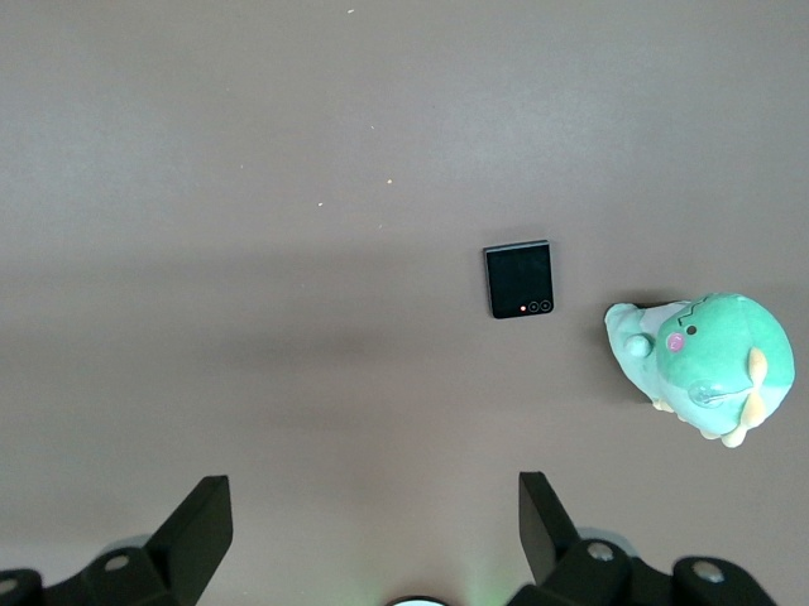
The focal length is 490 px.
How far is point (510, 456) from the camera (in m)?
0.615
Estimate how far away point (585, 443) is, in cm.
60.5
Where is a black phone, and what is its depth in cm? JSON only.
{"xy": [518, 268], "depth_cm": 55.1}
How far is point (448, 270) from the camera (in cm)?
56.6
